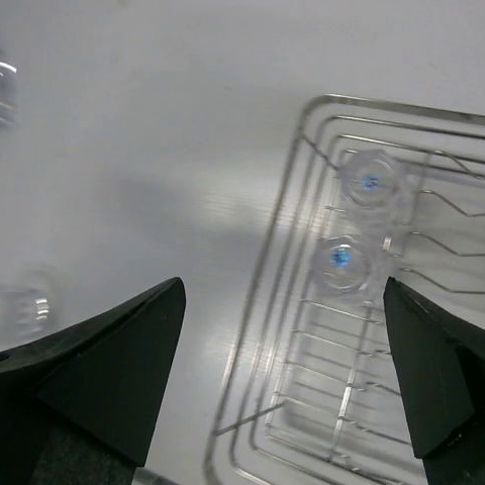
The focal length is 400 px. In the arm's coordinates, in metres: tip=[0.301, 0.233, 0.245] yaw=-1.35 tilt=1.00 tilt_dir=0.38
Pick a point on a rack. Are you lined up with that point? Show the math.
Rack: at (310, 413)
Where the gripper would land, going straight down: (339, 287)
Offset right in the image ≈ -0.040 m
Offset up in the image ≈ -0.120 m
Image right, in the arm's axes = (cos(yaw), sin(yaw)) = (cos(-1.35), sin(-1.35)) = (0.219, -0.976)
Image up, in the arm's axes = (-sin(yaw), cos(yaw)) = (0.976, 0.219)
Move = offset right · image right + offset up · image up = -0.040 · (0.219, -0.976) + (-0.120) · (0.976, 0.219) = (-0.126, 0.013) m
Goal = tip + move = (0.301, 0.233) + (-0.126, 0.013) = (0.175, 0.246) m
Length of the move = √((-0.126)² + 0.013²) = 0.127 m
Lined up (within 0.02 m)? 0.127 ≥ 0.02, so no
